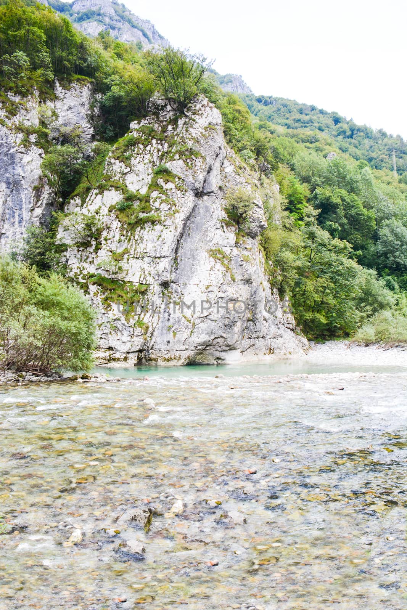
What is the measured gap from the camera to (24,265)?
68.0ft

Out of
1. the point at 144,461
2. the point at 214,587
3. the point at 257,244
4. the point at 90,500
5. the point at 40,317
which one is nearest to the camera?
the point at 214,587

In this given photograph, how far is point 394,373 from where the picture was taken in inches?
826

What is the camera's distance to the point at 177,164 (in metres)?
32.8

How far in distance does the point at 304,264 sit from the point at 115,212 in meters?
22.3

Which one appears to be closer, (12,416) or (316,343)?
(12,416)

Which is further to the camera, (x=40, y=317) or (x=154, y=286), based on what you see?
(x=154, y=286)

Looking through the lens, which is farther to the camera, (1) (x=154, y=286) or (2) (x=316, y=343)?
(2) (x=316, y=343)

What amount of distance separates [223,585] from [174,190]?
3129 centimetres

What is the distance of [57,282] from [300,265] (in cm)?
2875

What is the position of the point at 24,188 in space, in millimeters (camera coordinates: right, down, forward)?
(-16325, -10599, 32406)

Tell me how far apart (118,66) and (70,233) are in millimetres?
23717

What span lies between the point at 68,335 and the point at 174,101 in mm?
29423

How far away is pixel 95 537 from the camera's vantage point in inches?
170

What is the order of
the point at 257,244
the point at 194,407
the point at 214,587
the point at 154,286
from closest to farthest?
the point at 214,587
the point at 194,407
the point at 154,286
the point at 257,244

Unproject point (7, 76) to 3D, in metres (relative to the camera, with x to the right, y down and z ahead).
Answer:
(-19.44, -22.72, 35.28)

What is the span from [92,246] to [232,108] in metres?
36.3

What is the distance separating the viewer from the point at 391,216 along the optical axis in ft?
191

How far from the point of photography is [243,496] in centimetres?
546

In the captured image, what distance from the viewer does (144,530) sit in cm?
451

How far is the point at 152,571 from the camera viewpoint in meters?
3.74

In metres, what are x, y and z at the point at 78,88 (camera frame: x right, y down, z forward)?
(-13.96, -24.15, 39.62)

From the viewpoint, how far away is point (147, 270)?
29.4 meters
